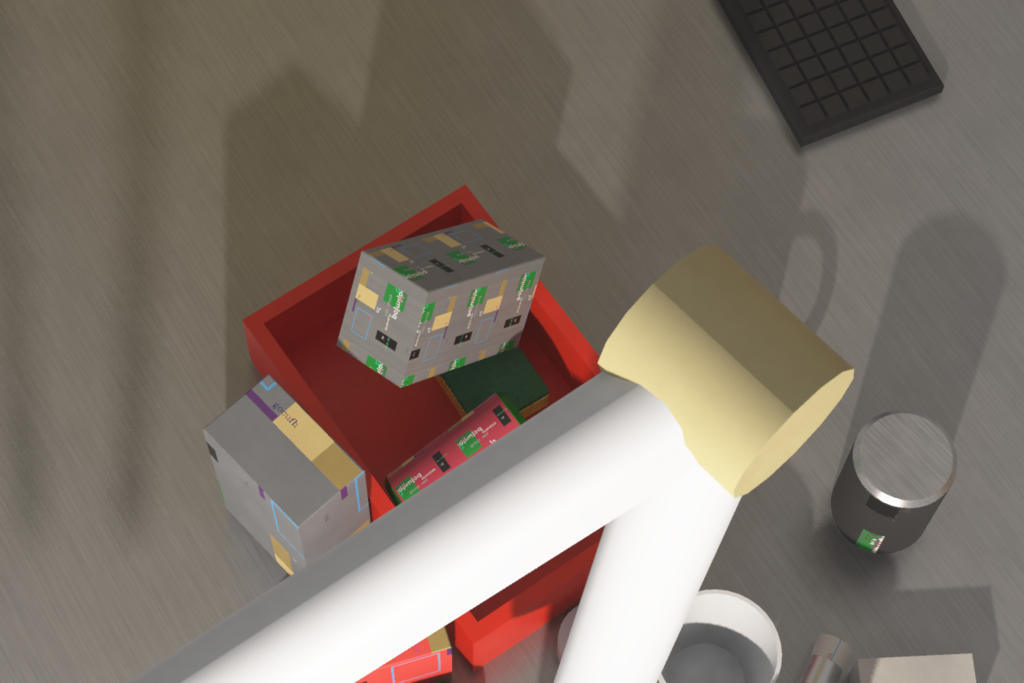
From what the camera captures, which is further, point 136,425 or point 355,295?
point 136,425

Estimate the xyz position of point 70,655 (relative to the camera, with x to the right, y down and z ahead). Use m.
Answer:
(-0.320, 0.227, 1.568)

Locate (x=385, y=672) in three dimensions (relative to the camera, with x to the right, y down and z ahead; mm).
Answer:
(-88, 228, 1495)

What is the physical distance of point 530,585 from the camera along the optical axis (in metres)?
1.594

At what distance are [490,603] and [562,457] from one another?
0.767 m

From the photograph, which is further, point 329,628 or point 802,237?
point 802,237

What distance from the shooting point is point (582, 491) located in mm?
836

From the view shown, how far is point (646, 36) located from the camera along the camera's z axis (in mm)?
1792

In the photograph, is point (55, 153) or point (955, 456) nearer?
point (955, 456)

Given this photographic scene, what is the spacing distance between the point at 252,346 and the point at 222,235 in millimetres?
127

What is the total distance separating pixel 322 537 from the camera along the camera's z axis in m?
1.498

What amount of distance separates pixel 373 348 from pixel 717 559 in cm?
30.6

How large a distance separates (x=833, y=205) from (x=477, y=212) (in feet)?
0.979

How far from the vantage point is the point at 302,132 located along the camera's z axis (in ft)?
5.736

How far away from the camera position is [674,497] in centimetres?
89.0

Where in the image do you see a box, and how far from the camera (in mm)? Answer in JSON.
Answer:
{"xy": [439, 301], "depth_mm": 1504}

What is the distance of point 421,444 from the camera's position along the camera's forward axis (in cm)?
163.8

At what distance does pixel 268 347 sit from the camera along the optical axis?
1589mm
